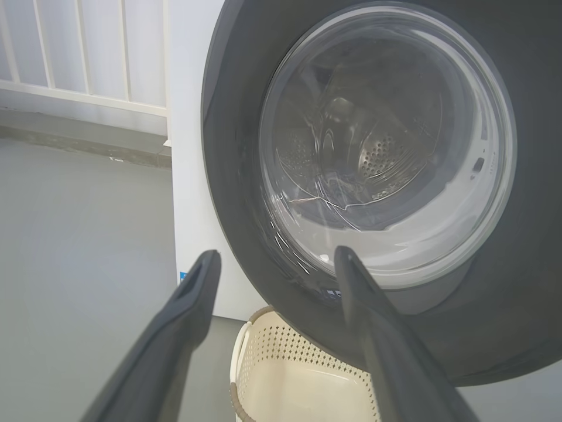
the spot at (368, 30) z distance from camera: 37.1 centimeters
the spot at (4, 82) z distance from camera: 110.4 centimeters
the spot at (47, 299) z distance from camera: 58.0 centimeters
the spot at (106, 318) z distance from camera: 56.9 centimeters
